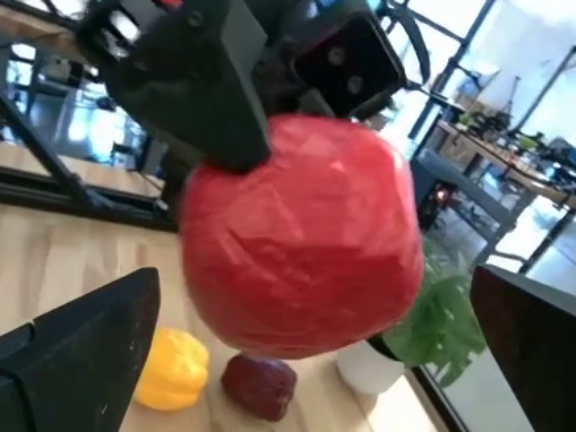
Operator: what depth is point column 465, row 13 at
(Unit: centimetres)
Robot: 435.8 centimetres
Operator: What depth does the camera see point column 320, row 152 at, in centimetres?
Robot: 11.9 centimetres
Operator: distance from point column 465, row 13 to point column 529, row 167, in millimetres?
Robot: 1941 millimetres
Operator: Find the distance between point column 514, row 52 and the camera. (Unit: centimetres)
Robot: 426.3 centimetres
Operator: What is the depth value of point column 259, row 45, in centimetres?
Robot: 16.1 centimetres
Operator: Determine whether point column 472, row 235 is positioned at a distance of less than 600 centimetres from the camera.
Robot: yes
